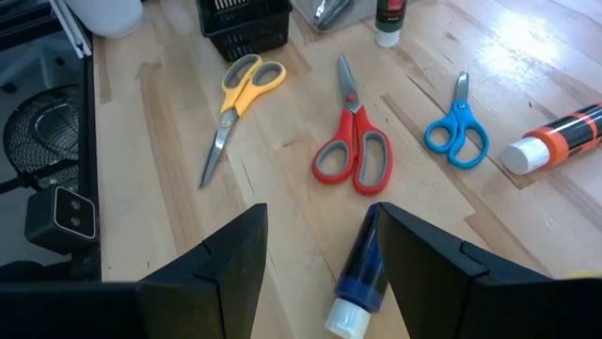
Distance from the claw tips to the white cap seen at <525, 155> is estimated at 22.4 centimeters.
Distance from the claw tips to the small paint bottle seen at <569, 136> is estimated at 25.6 centimeters.
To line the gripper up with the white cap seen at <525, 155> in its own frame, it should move 17.3 centimeters to the right and 2.2 centimeters down.
